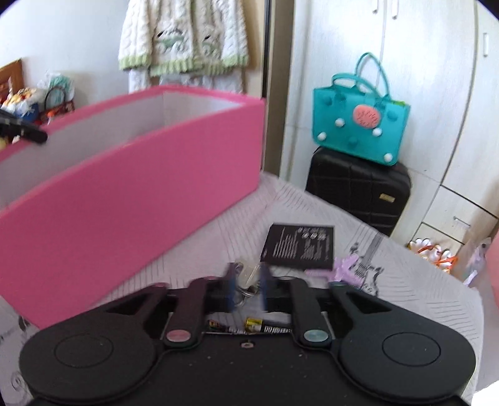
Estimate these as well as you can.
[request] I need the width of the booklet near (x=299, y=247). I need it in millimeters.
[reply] 63 millimeters
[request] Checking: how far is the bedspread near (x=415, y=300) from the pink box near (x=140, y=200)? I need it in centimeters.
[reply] 25.4 centimeters
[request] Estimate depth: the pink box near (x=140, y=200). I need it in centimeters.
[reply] 15.7 centimeters
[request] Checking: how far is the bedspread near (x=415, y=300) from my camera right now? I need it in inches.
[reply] 6.6 inches
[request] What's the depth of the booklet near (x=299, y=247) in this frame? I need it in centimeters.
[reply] 20.2 centimeters
